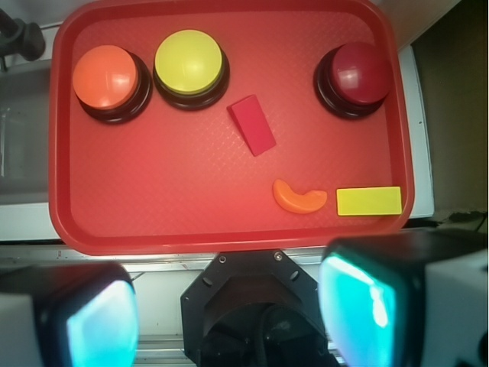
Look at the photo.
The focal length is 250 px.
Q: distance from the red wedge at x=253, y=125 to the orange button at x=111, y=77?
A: about 15.8 cm
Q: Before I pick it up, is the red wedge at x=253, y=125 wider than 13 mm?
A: yep
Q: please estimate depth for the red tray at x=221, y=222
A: about 28.6 cm
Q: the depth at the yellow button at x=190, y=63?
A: about 26.0 cm
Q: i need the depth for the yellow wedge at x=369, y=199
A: about 28.0 cm
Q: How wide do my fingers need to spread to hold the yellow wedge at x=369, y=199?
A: about 3.1 cm
